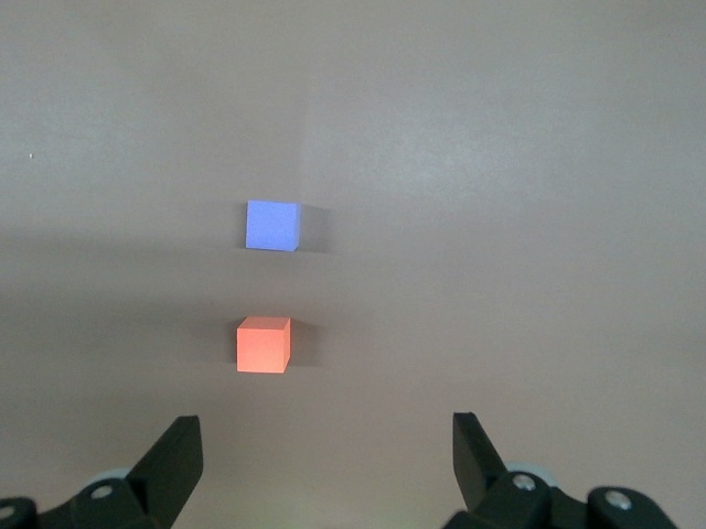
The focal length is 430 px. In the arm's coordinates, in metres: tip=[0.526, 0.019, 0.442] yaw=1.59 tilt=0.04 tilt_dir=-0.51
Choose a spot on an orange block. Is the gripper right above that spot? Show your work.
Orange block: at (263, 347)
Going straight down, the gripper lands at: (350, 262)
Error right in the image ≈ -0.116 m
Error up in the image ≈ -0.104 m
Image right, in the arm's axes = (cos(yaw), sin(yaw)) = (cos(1.59), sin(1.59)) = (-0.019, 1.000)
Image up, in the arm's axes = (-sin(yaw), cos(yaw)) = (-1.000, -0.019)
Move = error right · image right + error up · image up = -0.116 · (-0.019, 1.000) + (-0.104) · (-1.000, -0.019) = (0.106, -0.114) m
New position = tip + move = (0.526, 0.019) + (0.106, -0.114) = (0.632, -0.095) m
Distance to move = √(0.106² + (-0.114)²) = 0.156 m
Lined up (within 0.02 m)? 0.156 ≥ 0.02, so no
